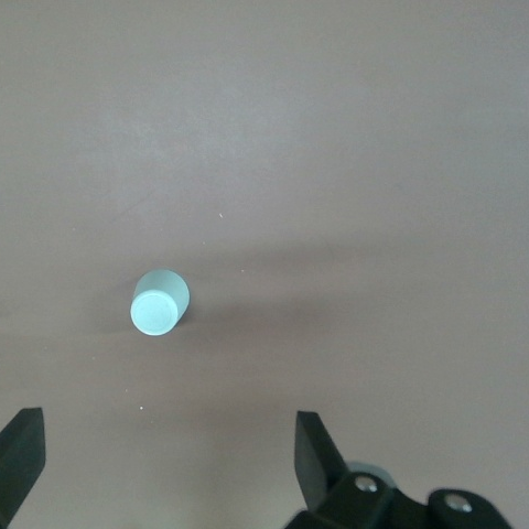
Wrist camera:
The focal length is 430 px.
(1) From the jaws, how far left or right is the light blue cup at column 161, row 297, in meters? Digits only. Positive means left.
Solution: +0.034
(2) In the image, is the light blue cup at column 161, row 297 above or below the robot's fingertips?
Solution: above
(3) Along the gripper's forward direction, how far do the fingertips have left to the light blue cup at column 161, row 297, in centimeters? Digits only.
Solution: 33.9
